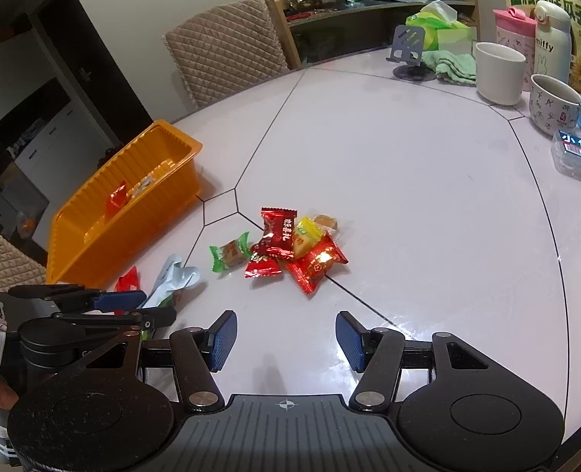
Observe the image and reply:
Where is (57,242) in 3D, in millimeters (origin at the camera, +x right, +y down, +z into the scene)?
(-365, 6, 335)

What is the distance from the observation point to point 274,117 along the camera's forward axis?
443 millimetres

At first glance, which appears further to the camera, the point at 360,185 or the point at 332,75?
the point at 332,75

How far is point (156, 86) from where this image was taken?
118.6 centimetres

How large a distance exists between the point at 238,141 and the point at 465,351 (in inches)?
16.61

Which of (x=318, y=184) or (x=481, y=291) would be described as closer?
(x=481, y=291)

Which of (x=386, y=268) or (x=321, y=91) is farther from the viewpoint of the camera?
(x=321, y=91)

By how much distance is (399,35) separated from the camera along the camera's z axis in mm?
379

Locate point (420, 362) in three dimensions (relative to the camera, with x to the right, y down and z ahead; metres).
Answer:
(0.043, 0.041, 0.080)

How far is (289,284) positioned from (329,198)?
0.10 metres

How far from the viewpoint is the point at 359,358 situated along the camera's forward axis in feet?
0.31

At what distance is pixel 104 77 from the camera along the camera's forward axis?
7.055ft

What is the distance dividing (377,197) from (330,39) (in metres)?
1.30

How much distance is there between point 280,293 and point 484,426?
0.697 ft

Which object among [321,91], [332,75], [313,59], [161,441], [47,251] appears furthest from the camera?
[47,251]

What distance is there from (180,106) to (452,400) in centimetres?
158.4

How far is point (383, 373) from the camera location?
0.07 meters

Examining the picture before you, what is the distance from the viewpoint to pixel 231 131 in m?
0.46

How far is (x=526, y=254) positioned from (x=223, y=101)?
602 mm

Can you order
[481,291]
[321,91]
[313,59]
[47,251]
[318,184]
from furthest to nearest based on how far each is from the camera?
[47,251]
[313,59]
[321,91]
[318,184]
[481,291]

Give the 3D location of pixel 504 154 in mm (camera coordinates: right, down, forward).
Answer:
(259, -102, 262)

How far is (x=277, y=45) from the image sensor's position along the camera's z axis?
37.88 inches

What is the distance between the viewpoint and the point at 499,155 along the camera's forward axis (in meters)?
0.26
